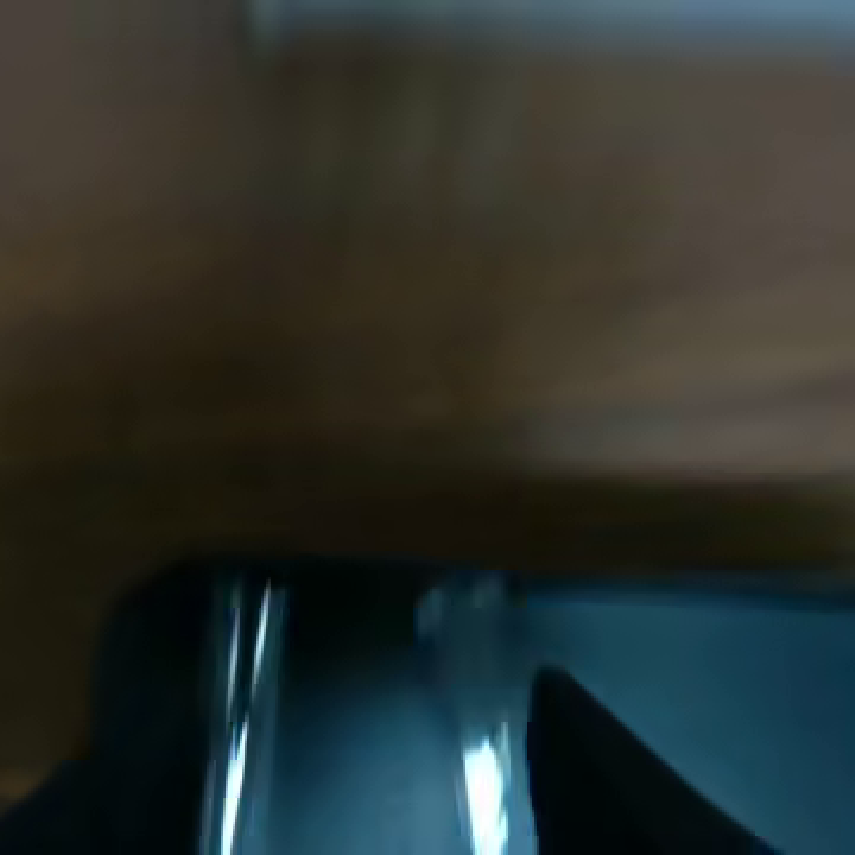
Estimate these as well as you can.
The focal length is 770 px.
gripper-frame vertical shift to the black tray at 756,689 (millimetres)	down: 54
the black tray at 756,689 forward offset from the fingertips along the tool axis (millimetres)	60
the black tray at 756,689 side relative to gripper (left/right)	right
